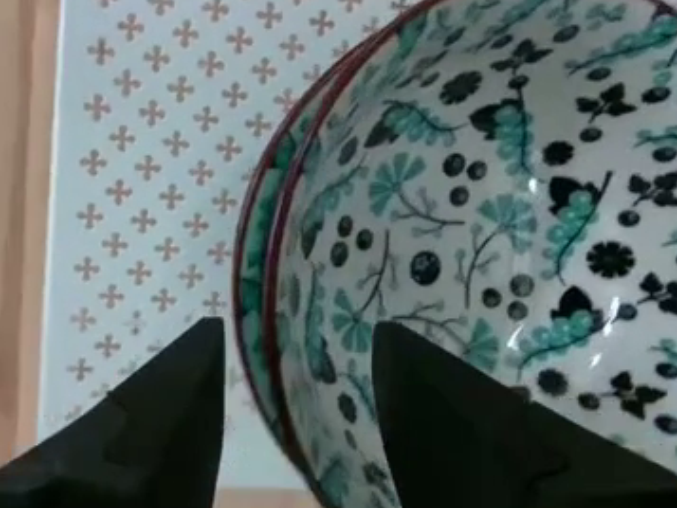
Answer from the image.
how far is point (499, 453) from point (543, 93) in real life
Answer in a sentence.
The distance of point (543, 93) from point (499, 453) is about 110 mm.

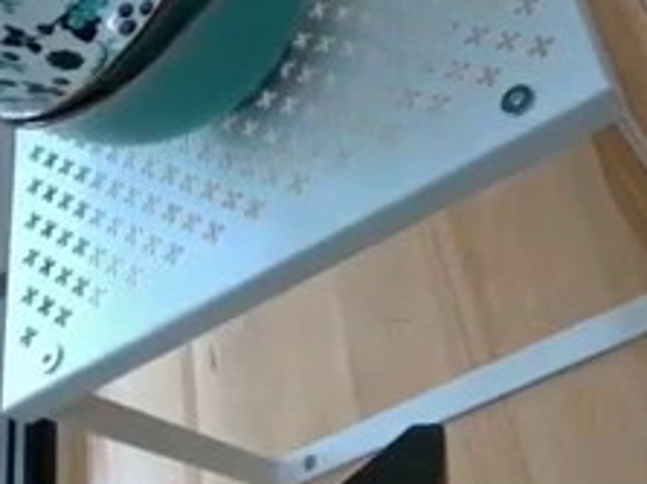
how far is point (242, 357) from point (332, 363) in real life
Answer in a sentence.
The distance of point (332, 363) from point (242, 357) is about 57 mm.

